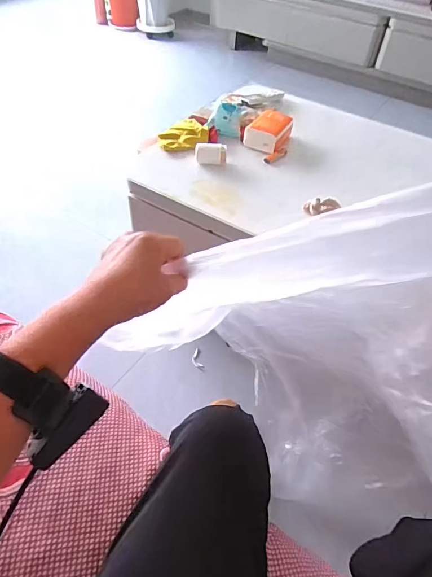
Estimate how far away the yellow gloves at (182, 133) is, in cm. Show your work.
Opposite edges: (160, 148), (206, 125)
Actual size ≈ 14.2 cm
Size in the image = sqrt((206 - 160)^2 + (148 - 125)^2) = 51 px
Focal length ≈ 400 px
Depth = focal length * actual size / size in the image = 400 * 14.2 / 51 = 111.4 cm
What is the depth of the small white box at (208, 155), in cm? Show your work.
Opposite edges: (194, 154), (226, 154)
Actual size ≈ 8.1 cm
Size in the image = 226 - 194 = 32 px
Depth = focal length * actual size / size in the image = 400 * 8.1 / 32 = 101.2 cm
